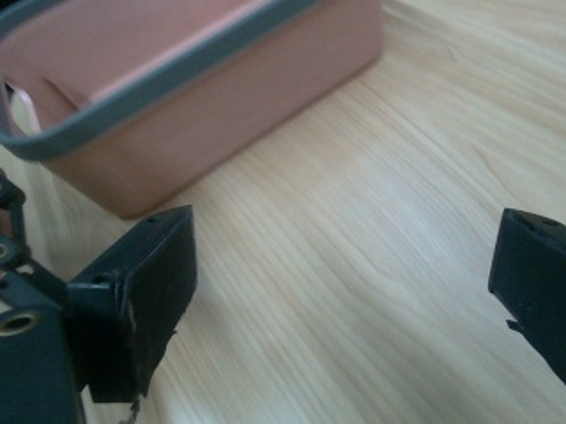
deeper object, the point at x=183, y=237 vs the bin located at x=223, y=113 ... The bin located at x=223, y=113
greater camera distance (the point at x=175, y=214, the point at x=282, y=345) ... The point at x=282, y=345
sensor-to-point at x=469, y=306 distance ... 182 mm
the point at x=476, y=350 vs the point at x=165, y=193 nearer ... The point at x=476, y=350
